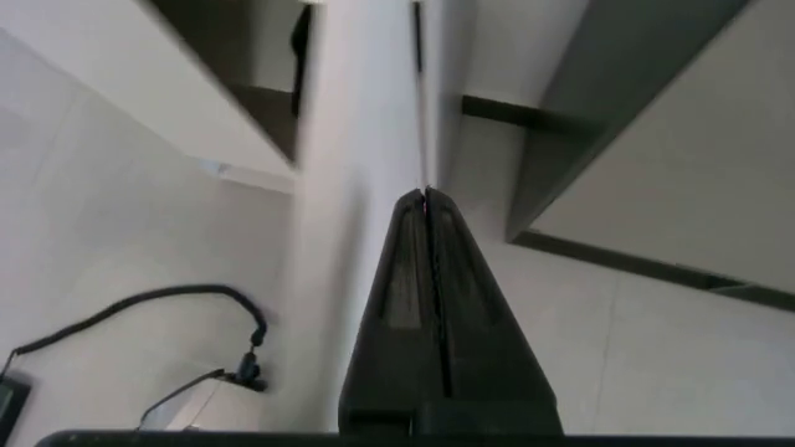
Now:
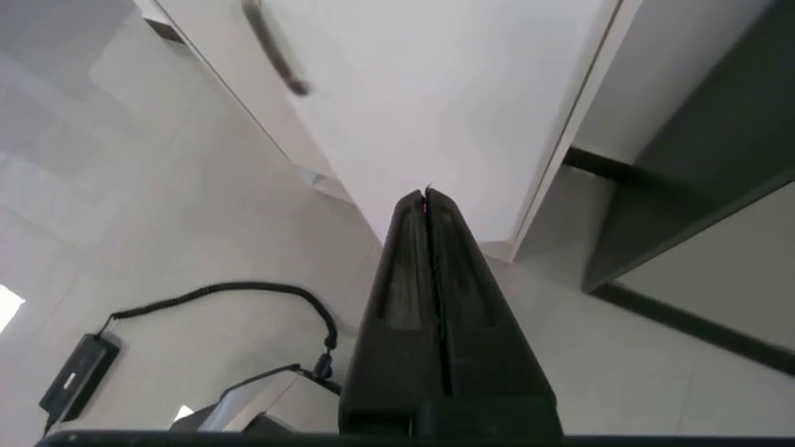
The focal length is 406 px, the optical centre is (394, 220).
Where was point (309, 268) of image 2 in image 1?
[229, 263]
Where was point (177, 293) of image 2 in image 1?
[87, 314]
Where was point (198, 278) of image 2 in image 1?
[108, 294]
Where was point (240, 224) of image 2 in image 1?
[145, 228]
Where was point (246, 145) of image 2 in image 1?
[137, 142]
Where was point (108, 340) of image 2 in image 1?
[14, 380]
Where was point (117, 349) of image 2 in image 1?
[27, 387]
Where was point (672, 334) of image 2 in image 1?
[593, 270]
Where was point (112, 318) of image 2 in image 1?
[15, 354]
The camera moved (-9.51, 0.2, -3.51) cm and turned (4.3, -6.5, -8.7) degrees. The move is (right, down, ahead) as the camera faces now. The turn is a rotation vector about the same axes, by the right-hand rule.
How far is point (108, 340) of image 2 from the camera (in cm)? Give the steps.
Same point in image 1: (14, 380)
Lens distortion: small
Without the rotation = (14, 380) rotated by (-4.3, 6.5, 8.7) degrees = (64, 346)
Shift in x = 64 - 108 = -44 px
Pixels from centre = 64 - 394 = -330 px
Depth = (focal length * move right - pixels from centre * move ahead) / shift = (406 * (-9.51) - (-330) * (-3.51)) / (-44) = (-3861.06 - 1158.3) / (-44) = -5019.36 / (-44) = 114.1 cm
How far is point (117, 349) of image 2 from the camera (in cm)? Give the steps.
Same point in image 1: (27, 387)
Lens distortion: small
Without the rotation = (27, 387) rotated by (-4.3, 6.5, 8.7) degrees = (74, 355)
Shift in x = 74 - 117 = -43 px
Pixels from centre = 74 - 394 = -320 px
Depth = (focal length * move right - pixels from centre * move ahead) / shift = (406 * (-9.51) - (-320) * (-3.51)) / (-43) = (-3861.06 - 1123.2) / (-43) = -4984.26 / (-43) = 115.9 cm
